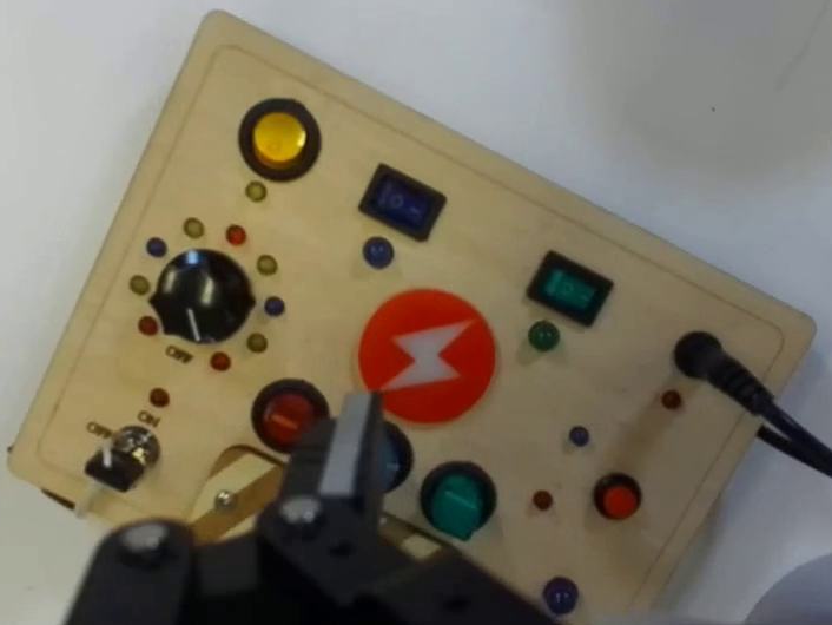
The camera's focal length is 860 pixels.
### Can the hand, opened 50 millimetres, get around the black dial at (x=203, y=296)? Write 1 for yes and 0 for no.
1

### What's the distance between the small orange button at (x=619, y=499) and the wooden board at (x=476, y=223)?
89 millimetres

